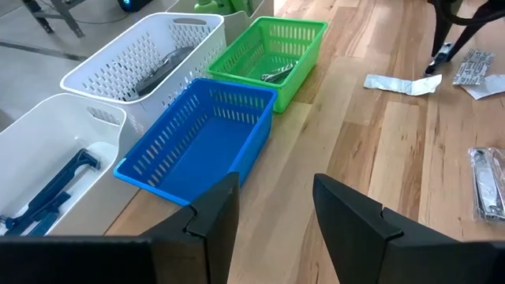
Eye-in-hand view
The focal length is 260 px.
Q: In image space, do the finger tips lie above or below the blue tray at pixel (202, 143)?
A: below
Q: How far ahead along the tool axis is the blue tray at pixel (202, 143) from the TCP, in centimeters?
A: around 20.3 cm
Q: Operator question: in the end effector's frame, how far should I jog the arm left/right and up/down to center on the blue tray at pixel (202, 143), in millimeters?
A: left: 75 mm and down: 52 mm
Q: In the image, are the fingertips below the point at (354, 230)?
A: no
